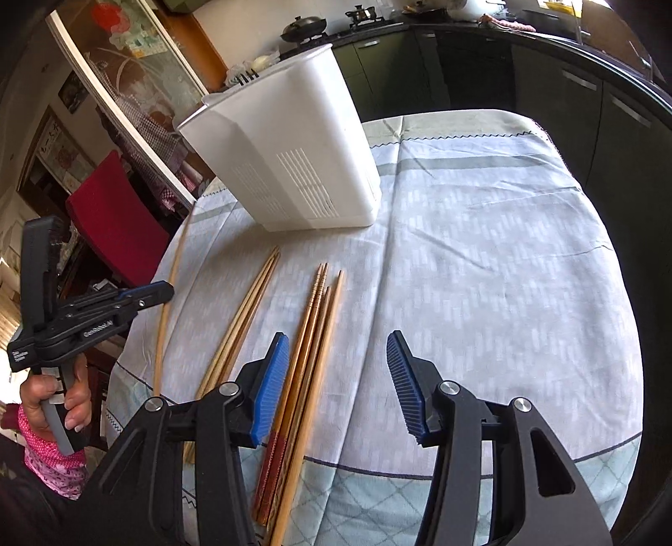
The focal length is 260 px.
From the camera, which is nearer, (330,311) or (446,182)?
(330,311)

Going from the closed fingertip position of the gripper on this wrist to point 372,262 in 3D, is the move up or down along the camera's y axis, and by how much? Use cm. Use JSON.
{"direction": "up", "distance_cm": 4.8}

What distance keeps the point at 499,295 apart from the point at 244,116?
218 mm

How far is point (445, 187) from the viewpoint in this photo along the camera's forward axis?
22.3cm

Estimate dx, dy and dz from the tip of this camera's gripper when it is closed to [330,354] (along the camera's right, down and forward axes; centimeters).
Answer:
(-0.3, 1.9, 5.2)

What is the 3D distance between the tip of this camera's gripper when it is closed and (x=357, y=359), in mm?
49

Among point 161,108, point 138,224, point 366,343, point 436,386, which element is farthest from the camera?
point 138,224

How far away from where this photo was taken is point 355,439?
0.141m

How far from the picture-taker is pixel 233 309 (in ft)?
0.801

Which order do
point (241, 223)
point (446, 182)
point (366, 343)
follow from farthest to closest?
point (241, 223)
point (446, 182)
point (366, 343)

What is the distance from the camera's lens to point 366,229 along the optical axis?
9.12 inches

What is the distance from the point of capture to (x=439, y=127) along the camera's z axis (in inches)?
11.25

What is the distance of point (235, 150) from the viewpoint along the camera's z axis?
0.181 metres

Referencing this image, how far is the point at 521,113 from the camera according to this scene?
0.620 metres

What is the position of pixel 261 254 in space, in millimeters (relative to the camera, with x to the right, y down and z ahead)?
(-78, -25, 271)

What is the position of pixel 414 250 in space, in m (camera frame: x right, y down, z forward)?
(0.065, -0.022, 0.200)

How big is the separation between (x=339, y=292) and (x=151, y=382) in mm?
255

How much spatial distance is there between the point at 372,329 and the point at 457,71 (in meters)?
1.368

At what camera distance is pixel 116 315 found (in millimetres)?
137

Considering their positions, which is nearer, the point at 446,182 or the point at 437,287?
the point at 437,287

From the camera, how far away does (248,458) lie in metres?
0.155

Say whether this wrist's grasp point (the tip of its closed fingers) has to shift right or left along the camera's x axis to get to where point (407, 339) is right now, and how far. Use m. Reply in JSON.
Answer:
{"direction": "right", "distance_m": 0.048}

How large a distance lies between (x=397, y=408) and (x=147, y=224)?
1.299m

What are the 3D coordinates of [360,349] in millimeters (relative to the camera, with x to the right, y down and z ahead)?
(19, 50, 175)

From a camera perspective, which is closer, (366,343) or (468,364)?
(468,364)

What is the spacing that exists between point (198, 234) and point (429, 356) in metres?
0.368

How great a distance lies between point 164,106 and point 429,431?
4.250ft
